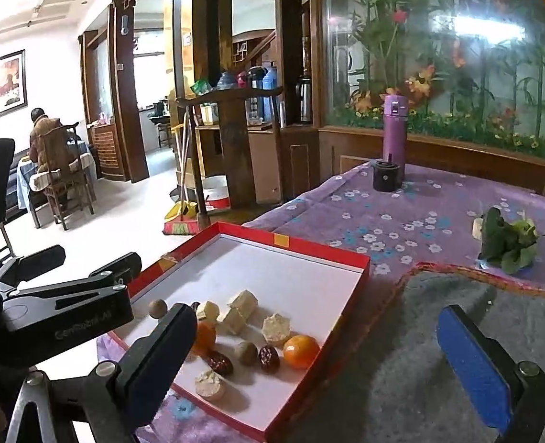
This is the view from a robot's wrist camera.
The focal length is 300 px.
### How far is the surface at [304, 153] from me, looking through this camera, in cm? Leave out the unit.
168.3

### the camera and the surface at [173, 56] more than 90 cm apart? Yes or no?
Yes

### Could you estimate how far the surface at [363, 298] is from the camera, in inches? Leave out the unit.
13.6

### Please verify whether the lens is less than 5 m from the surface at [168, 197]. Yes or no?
Yes

